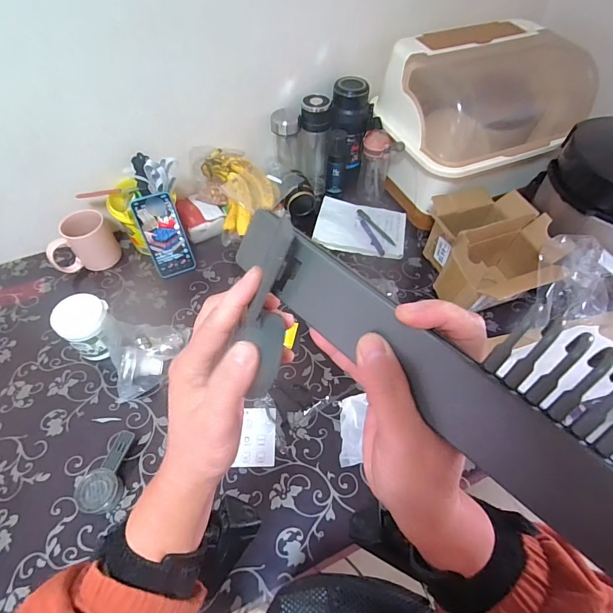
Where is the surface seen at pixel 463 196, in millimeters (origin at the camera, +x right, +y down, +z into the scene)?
(332, -232, 800)

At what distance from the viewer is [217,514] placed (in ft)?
0.936

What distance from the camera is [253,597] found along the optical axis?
492 mm

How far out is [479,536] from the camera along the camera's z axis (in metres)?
0.205

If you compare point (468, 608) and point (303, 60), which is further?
point (303, 60)

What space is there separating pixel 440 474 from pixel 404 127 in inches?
31.39

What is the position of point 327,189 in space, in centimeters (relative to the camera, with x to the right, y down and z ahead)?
(5.3, -29.5, 95.2)

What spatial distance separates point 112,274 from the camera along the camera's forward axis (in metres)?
0.828

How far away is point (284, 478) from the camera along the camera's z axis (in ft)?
1.906

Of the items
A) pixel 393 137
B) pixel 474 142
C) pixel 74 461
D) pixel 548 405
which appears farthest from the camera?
pixel 393 137

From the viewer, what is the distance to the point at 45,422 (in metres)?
0.623

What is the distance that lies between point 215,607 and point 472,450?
492mm

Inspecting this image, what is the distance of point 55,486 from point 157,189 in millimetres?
558

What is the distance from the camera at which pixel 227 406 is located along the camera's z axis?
0.205 meters

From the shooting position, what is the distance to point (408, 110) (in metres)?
0.792

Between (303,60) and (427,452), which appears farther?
(303,60)

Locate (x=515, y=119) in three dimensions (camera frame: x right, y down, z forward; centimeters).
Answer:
(44.1, -39.4, 80.1)

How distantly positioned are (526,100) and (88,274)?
1.023m

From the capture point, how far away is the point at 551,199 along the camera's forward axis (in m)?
0.756

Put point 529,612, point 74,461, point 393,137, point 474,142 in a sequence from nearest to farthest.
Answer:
point 529,612
point 74,461
point 474,142
point 393,137

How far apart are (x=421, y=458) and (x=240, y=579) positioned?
1.520 ft

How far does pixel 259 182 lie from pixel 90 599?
0.781m
